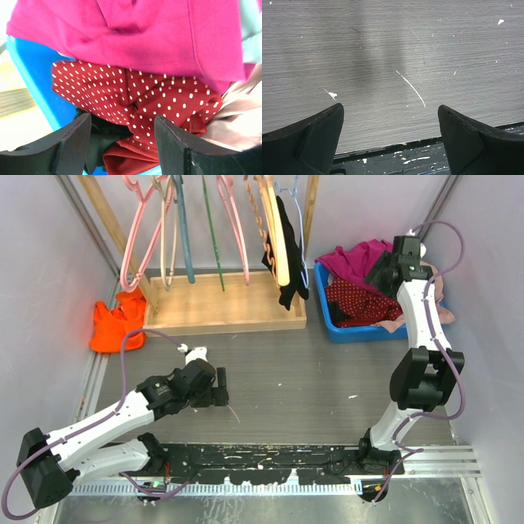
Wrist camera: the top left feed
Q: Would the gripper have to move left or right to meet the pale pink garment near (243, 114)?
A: Right
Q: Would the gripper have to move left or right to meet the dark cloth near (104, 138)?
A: Left
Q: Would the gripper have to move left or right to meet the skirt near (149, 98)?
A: Right
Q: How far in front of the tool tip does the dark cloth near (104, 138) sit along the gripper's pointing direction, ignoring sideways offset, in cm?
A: 4.0 cm
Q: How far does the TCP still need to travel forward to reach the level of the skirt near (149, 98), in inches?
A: 1.7 in
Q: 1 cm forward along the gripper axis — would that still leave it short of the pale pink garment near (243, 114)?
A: Yes
